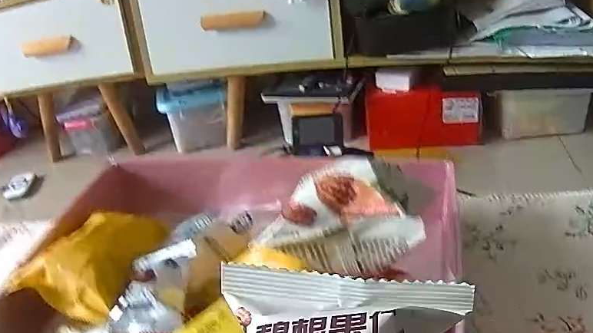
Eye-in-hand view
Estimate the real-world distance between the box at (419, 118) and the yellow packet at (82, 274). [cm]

88.7cm.

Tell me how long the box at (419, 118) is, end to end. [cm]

22.6cm.

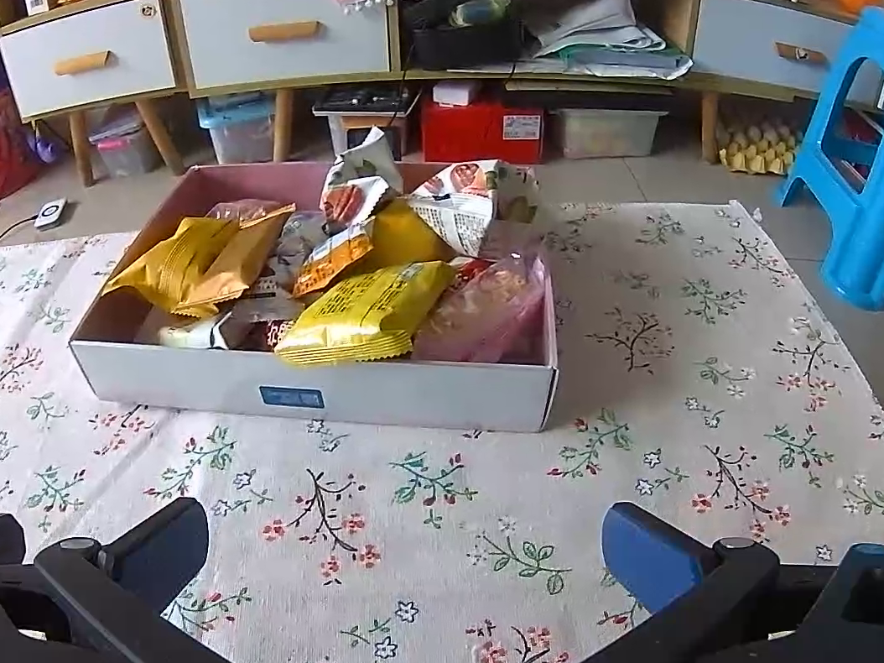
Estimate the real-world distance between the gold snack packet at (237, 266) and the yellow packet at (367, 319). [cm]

9.4cm.

